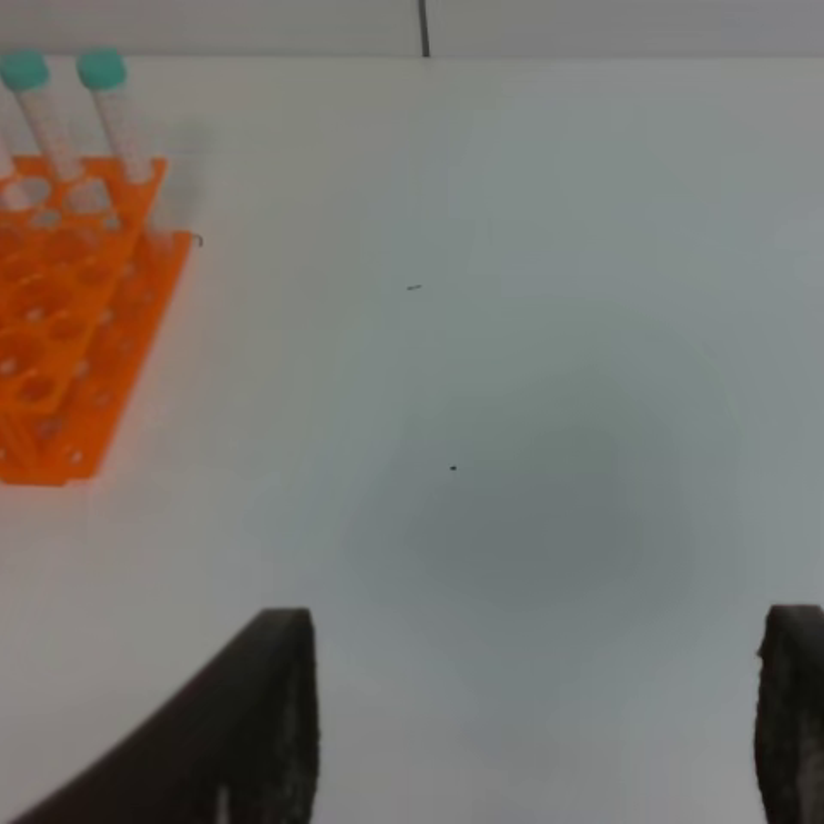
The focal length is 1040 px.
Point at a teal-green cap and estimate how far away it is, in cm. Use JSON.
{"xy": [102, 69], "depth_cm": 47.4}
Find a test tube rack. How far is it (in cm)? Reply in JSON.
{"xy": [60, 292], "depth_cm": 46.0}
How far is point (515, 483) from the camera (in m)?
0.46
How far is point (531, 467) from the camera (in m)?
0.46
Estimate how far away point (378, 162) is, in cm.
60.9
